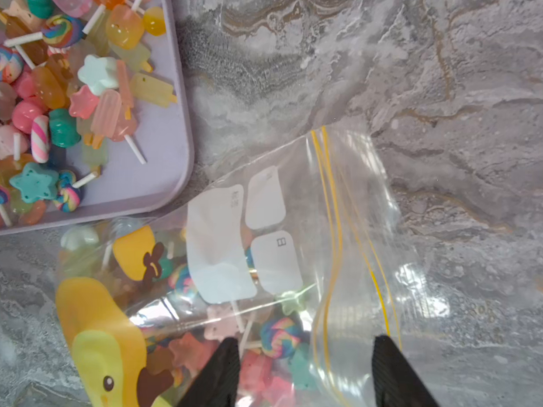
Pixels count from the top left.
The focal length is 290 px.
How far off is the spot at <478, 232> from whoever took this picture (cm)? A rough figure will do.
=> The camera is 16 cm from the spot at <478, 232>.
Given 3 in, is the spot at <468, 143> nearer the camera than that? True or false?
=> False.
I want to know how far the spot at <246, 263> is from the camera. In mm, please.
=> About 144 mm from the camera.
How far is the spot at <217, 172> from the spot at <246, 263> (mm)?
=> approx 72 mm
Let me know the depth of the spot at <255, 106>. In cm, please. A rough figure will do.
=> Roughly 18 cm.
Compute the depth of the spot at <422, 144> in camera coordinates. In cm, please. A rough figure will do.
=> 16 cm, roughly.
